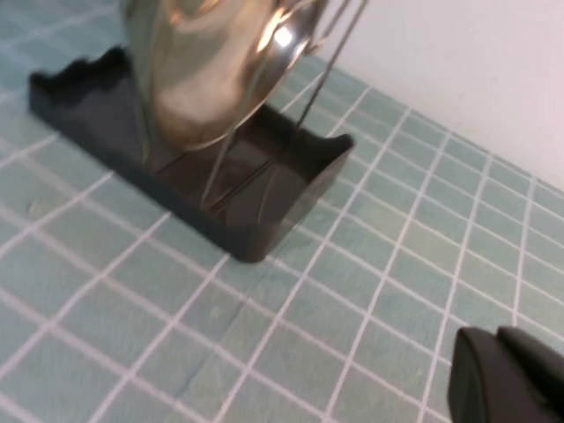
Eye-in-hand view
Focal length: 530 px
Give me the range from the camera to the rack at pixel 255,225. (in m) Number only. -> 0.320
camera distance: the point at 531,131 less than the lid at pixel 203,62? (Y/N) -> N
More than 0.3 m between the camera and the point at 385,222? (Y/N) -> Y
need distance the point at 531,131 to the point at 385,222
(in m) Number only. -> 0.247
